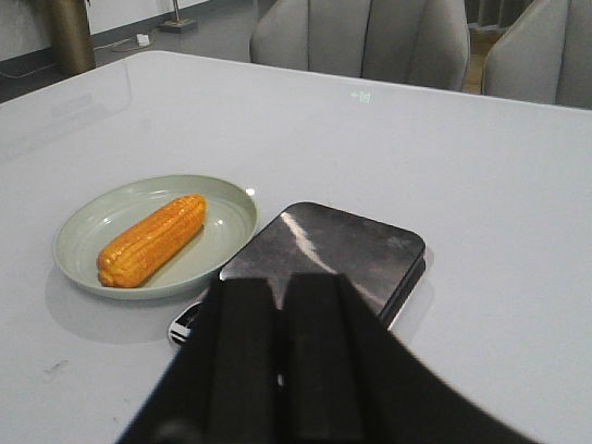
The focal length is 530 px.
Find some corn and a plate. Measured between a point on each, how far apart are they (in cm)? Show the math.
Corn: pixel (137, 253), depth: about 46.7 cm
Plate: pixel (97, 223), depth: about 56.9 cm
Difference across the image: about 6.9 cm
Depth difference = 56.9 - 46.7 = 10.2 cm
Straight-line distance = sqrt(difference across the image^2 + depth difference^2) = sqrt(6.9^2 + 10.2^2) = 12.3 cm
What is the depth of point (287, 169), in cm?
66.6
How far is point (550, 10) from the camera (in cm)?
98.7
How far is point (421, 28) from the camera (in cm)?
110.6
